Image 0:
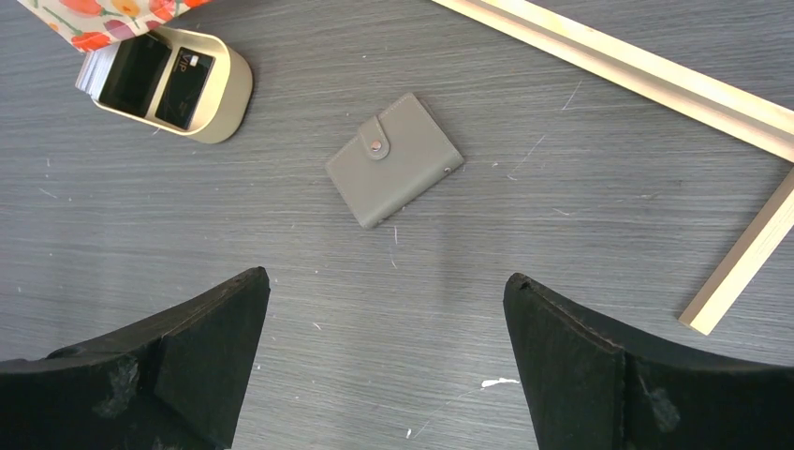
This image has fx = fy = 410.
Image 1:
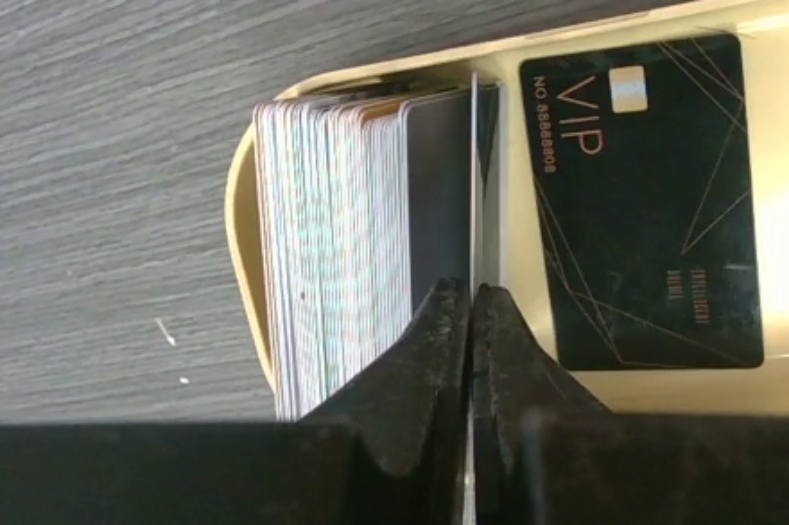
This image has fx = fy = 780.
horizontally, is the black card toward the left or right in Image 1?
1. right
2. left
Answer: 1
